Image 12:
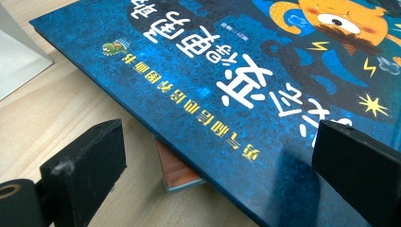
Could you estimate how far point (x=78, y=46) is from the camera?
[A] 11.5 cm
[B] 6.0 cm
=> A
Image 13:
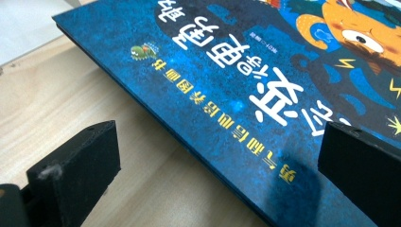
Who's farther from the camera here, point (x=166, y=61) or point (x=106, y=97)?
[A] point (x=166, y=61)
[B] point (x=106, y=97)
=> B
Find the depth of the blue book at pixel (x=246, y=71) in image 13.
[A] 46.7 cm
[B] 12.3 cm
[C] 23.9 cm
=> B
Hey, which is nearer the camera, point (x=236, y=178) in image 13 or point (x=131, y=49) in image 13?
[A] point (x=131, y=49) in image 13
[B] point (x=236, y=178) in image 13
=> B
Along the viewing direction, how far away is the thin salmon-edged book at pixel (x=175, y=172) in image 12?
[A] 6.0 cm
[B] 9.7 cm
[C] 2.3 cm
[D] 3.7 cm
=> B
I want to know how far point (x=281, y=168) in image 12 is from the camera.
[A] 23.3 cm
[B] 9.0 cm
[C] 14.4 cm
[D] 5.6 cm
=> B
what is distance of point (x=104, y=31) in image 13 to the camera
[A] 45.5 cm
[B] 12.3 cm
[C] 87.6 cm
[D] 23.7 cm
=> B
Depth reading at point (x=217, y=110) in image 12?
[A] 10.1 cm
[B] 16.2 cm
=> A
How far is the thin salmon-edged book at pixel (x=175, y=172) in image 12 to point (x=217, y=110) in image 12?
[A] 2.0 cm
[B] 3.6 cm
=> B
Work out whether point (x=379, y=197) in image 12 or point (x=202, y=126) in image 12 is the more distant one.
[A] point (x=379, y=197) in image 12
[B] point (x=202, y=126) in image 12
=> B
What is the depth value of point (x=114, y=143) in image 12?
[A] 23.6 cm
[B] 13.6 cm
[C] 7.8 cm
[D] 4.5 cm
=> C
